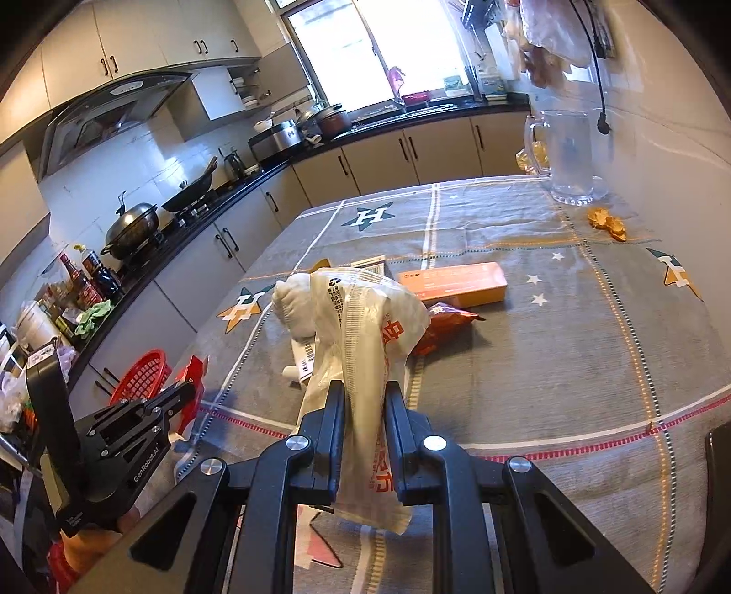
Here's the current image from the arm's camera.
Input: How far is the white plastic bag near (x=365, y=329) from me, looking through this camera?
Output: ~11.2cm
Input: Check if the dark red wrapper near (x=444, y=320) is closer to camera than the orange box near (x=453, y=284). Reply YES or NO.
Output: YES
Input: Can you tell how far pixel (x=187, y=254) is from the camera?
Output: ~94.3cm
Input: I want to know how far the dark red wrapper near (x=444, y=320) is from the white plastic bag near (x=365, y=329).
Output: ~12.6cm
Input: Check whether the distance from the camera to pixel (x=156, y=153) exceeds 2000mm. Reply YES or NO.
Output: NO
